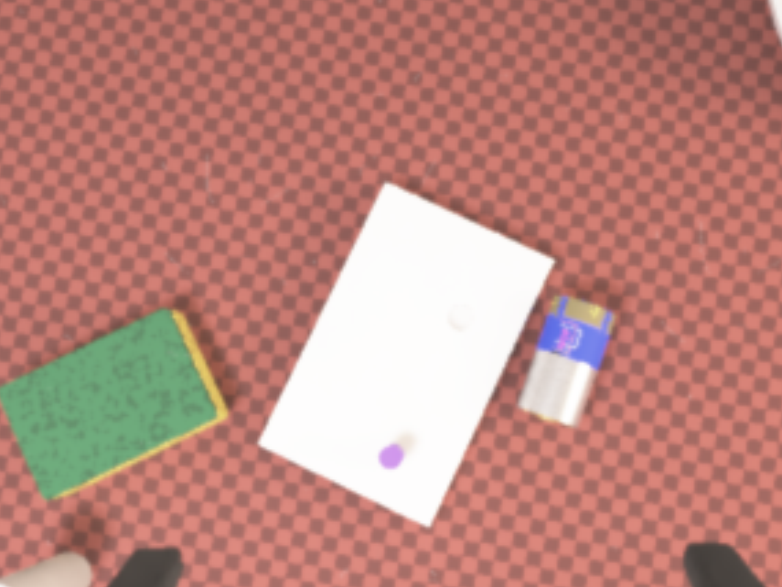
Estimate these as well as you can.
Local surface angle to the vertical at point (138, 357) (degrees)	90
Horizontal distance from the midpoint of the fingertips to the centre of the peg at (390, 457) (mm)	25
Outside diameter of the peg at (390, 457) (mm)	13
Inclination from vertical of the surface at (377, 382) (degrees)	90
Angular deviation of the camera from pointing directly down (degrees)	7
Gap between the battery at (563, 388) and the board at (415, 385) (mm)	9
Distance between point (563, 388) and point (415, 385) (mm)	76
